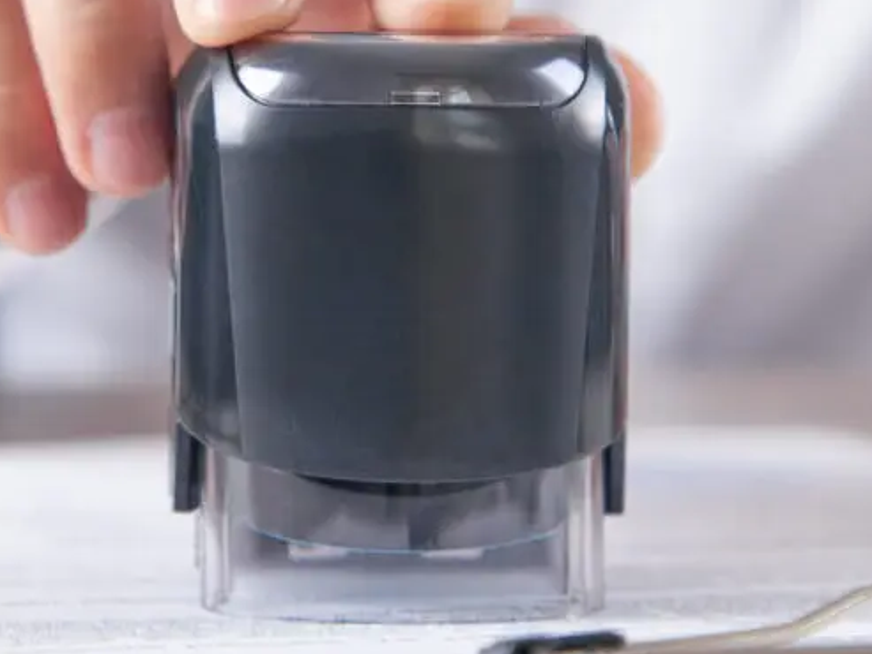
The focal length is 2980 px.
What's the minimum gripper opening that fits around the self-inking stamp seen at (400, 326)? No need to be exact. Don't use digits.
Six centimetres

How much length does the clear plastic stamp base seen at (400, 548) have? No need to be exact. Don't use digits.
Six centimetres

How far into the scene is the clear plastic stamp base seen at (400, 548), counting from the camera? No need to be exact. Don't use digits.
Forty-one centimetres

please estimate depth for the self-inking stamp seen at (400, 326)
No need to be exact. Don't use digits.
Forty centimetres

